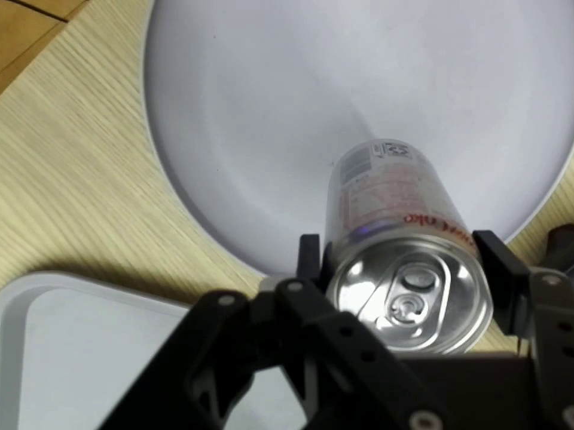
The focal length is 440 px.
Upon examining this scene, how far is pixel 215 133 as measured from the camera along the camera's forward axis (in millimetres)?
284

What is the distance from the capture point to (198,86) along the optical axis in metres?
0.275

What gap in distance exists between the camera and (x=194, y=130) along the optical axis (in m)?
0.284

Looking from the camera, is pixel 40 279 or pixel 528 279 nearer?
pixel 528 279

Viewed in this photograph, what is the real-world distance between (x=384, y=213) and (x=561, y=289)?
0.056m

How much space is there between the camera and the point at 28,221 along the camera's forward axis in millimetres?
319

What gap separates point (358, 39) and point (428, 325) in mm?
182

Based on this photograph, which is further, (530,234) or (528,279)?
(530,234)

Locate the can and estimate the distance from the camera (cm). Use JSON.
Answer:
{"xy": [393, 197], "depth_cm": 15.4}

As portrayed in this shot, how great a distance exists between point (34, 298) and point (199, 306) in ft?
0.907

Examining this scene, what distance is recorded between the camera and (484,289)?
0.447 feet

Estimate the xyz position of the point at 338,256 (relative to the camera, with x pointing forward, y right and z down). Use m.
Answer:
(0.143, 0.017, 0.014)

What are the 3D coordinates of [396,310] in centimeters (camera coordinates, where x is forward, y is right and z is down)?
(14.2, 3.6, 3.2)

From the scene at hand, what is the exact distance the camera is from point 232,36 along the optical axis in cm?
26.4

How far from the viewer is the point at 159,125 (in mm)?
282

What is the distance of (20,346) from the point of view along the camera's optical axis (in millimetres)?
352

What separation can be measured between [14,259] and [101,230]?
72 mm

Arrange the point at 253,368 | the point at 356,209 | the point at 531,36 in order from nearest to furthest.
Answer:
1. the point at 253,368
2. the point at 356,209
3. the point at 531,36
